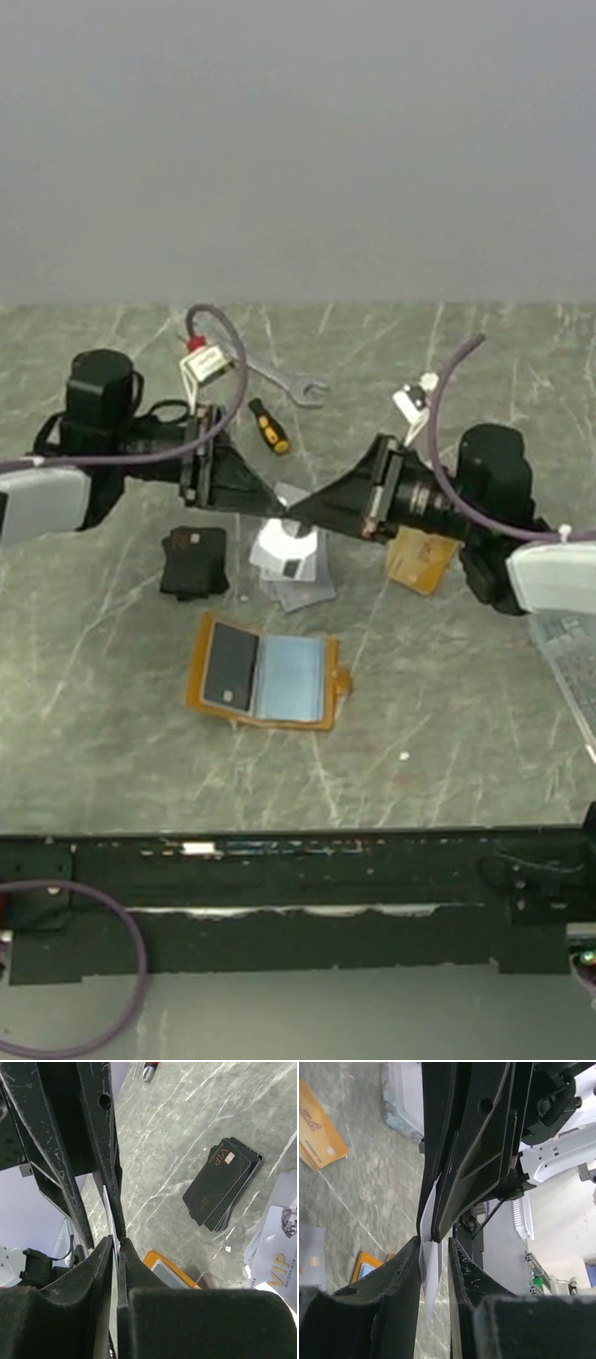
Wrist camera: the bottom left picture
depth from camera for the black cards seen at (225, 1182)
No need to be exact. 27 cm
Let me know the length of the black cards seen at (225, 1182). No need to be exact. 10 cm
